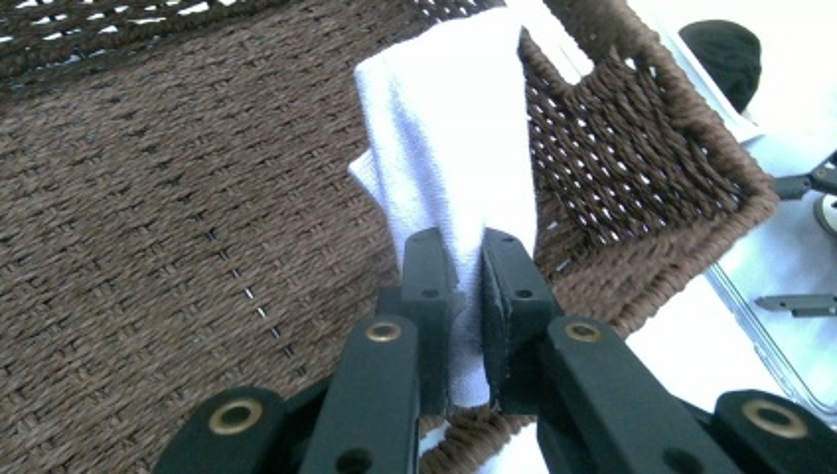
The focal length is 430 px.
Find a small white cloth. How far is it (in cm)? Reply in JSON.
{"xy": [443, 170], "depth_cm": 10.5}
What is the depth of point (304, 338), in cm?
22.3
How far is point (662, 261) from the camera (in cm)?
17.5
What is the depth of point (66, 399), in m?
0.191
